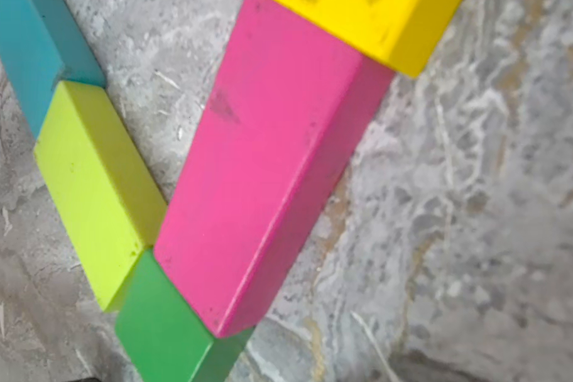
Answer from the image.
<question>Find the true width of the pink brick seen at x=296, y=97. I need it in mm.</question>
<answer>Somewhere near 31 mm.</answer>
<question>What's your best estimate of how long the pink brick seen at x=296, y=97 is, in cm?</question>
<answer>Around 6.0 cm, longest side.</answer>
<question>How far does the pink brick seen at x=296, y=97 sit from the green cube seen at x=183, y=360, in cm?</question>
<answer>Around 6.2 cm, point to point.</answer>
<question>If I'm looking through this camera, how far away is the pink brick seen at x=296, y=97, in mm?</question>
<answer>It's about 74 mm away.</answer>
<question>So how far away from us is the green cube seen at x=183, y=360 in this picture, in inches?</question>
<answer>Approximately 3.9 in.</answer>
